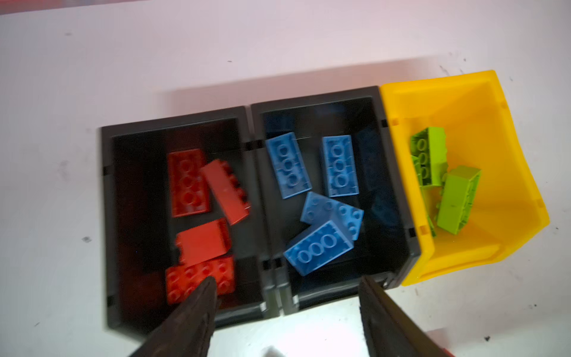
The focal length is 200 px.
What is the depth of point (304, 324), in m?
0.221
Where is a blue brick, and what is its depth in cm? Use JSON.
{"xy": [342, 185], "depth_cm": 22.5}
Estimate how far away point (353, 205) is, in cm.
23.9
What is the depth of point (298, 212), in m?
0.236
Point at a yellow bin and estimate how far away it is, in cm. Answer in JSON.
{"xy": [461, 103], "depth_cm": 22.1}
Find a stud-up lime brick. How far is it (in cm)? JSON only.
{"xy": [461, 185], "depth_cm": 20.3}
